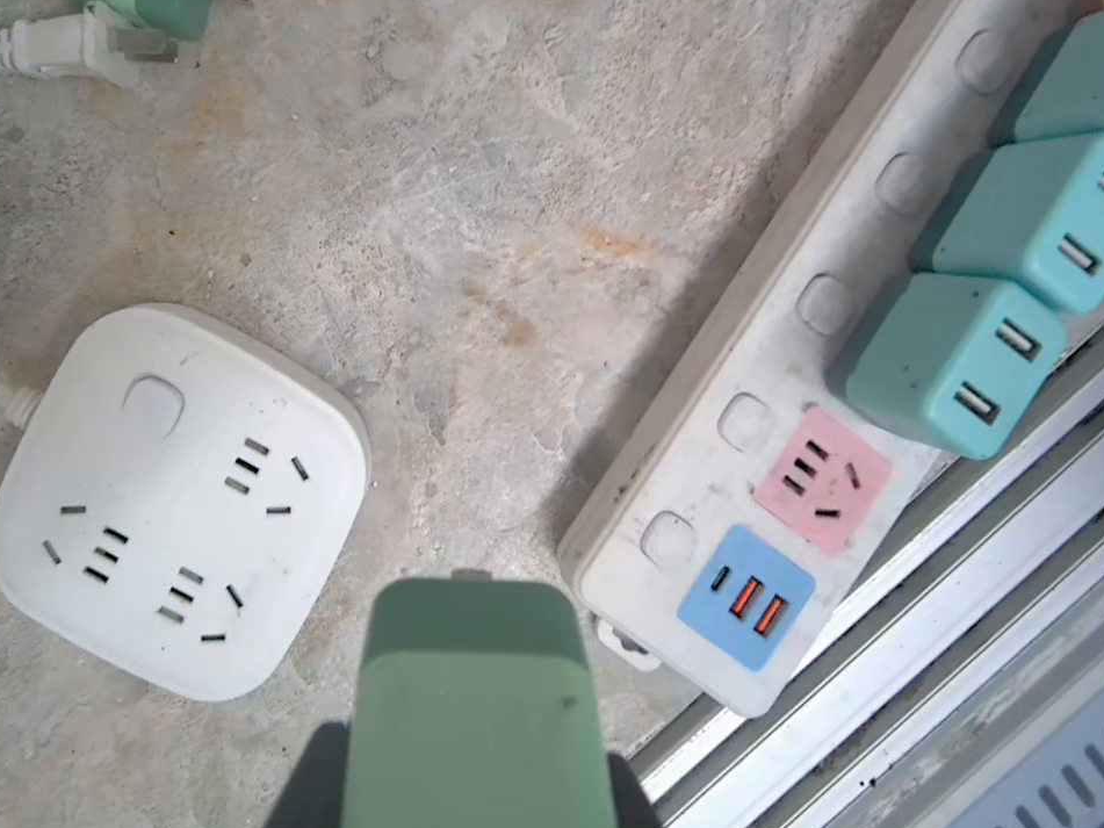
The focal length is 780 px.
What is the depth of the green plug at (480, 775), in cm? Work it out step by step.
True size ≈ 2.3 cm
Edge pixels: (344, 775), (610, 775)
Size in pixels = 610 - 344 = 266 px
Depth = focal length * true size / size in pixels = 780 * 2.3 / 266 = 6.7 cm
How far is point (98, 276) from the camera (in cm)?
25.6
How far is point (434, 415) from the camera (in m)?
0.267
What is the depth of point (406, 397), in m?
0.265
